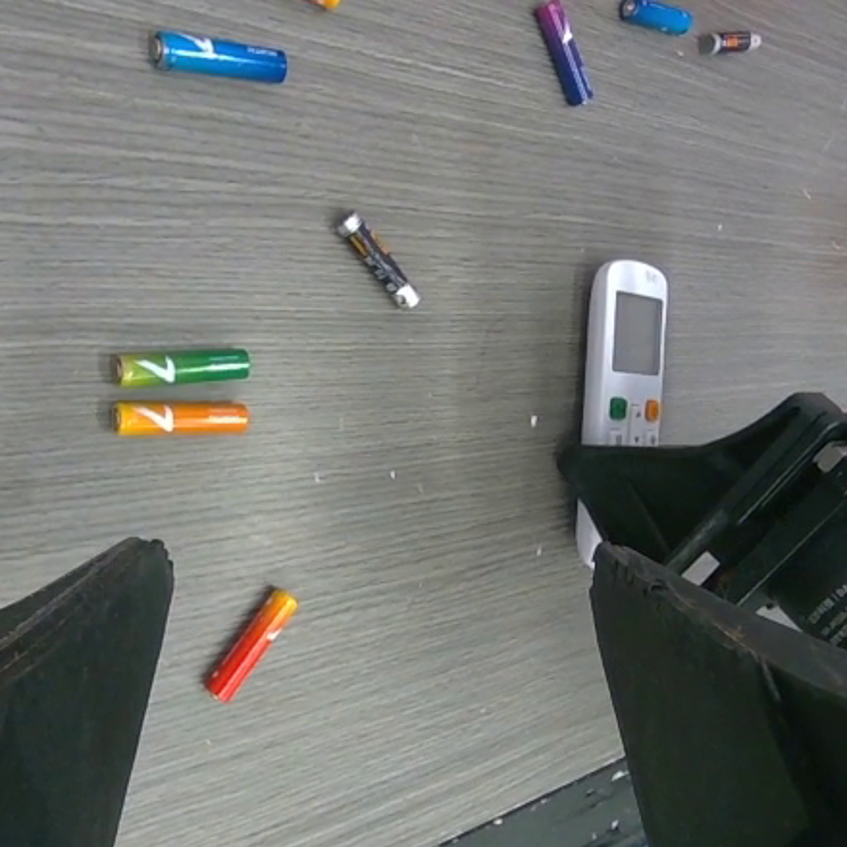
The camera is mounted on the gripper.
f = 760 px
Q: Does the white remote control appear on the left or right relative to the tool tip?
A: Right
Q: sideways move needed to align with the purple battery?
A: 7 centimeters right
Q: Along the gripper's pointing direction, how far is the fingertip plane from the purple battery?
A: Approx. 26 centimeters
Q: Measured only along the gripper's pointing direction, how far away from the fingertips is the white remote control?
A: Approx. 17 centimeters
